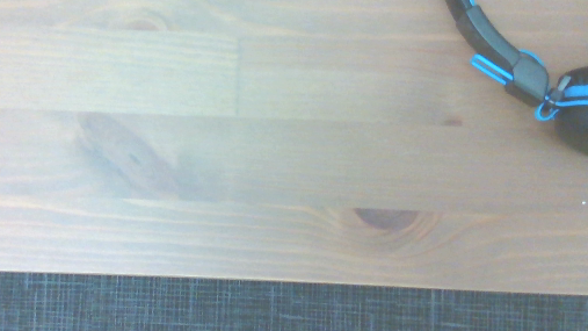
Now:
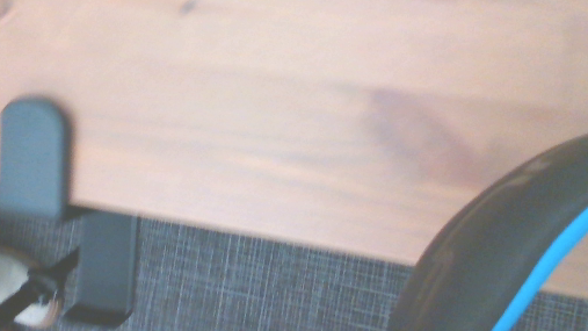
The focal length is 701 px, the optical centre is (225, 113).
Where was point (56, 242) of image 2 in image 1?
out of view
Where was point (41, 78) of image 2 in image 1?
out of view
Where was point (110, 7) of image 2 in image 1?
out of view
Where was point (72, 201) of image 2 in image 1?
out of view
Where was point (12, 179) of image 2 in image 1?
out of view
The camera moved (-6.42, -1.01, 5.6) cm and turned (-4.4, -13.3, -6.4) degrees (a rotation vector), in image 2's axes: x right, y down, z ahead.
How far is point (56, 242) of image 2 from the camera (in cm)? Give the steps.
In image 1: out of view, so can't triangulate
Depth ~ 117.9 cm
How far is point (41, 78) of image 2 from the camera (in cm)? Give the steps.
In image 1: out of view, so can't triangulate
Depth ~ 37.9 cm
